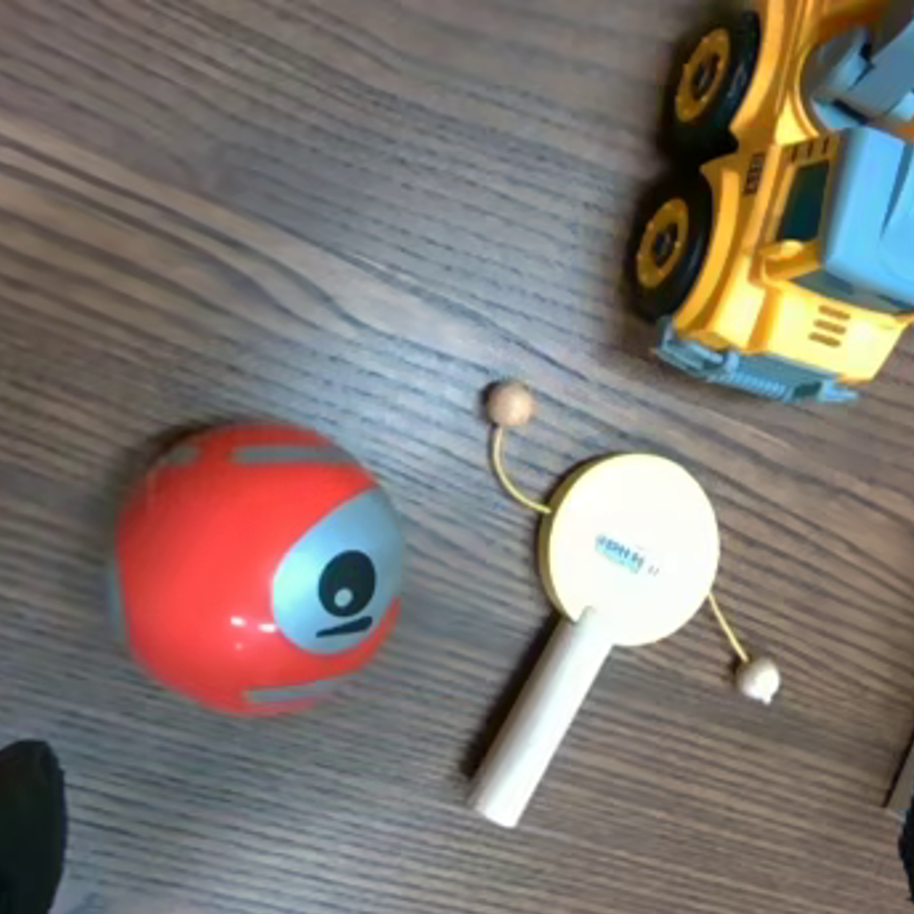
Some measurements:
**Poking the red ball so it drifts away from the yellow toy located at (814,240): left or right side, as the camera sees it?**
Right.

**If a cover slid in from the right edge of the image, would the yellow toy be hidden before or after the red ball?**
Before.

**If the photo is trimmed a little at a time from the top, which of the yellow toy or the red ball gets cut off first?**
The yellow toy.

